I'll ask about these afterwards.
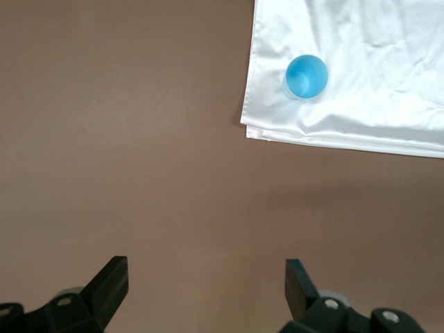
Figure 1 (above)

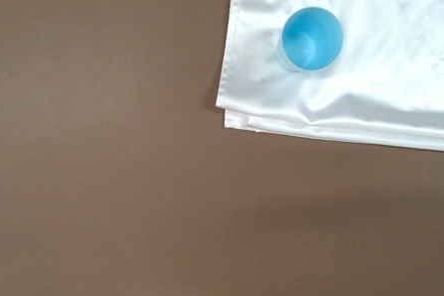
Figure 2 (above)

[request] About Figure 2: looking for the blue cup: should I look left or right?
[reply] right
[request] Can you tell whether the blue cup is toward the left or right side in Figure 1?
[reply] right
